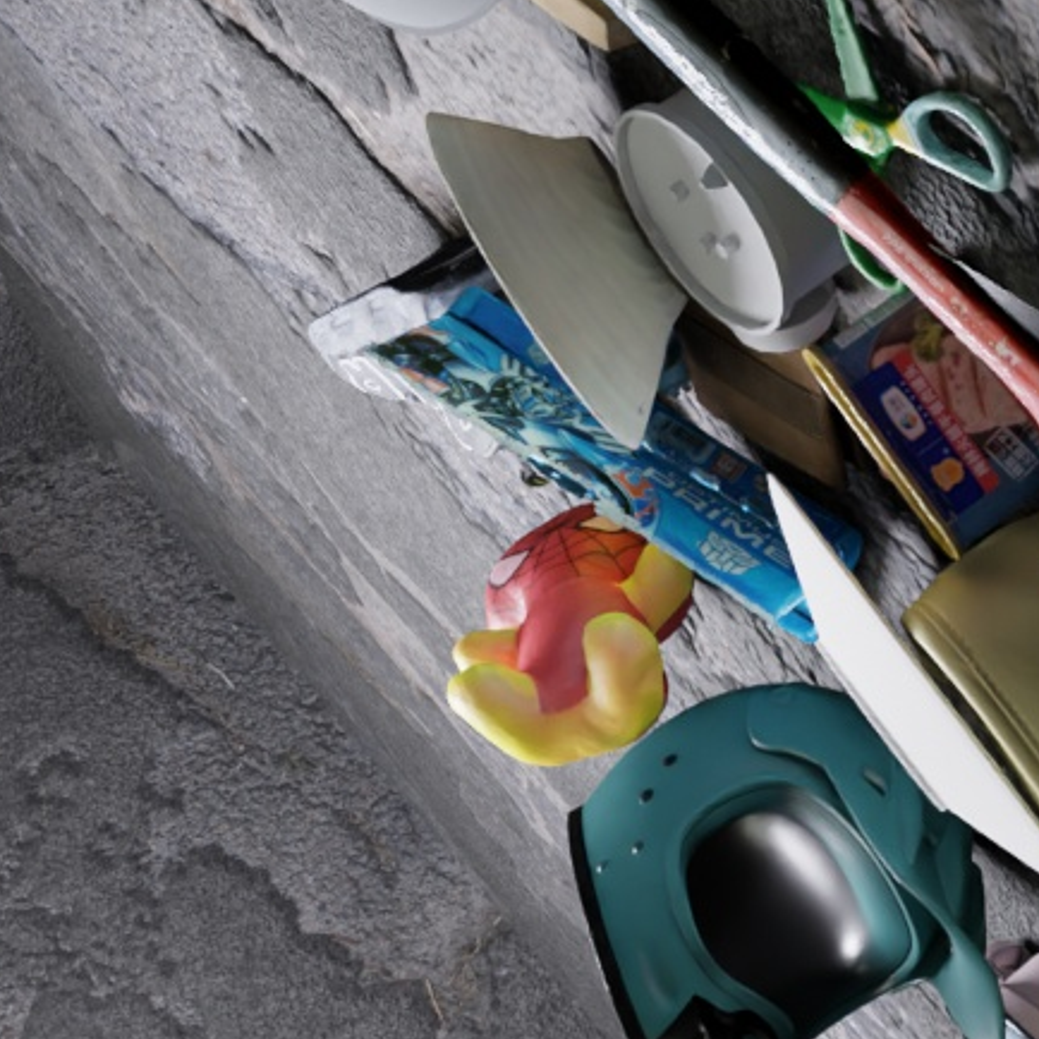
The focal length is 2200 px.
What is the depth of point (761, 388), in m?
1.014
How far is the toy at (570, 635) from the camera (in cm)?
127.9
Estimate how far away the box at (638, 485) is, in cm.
109.5
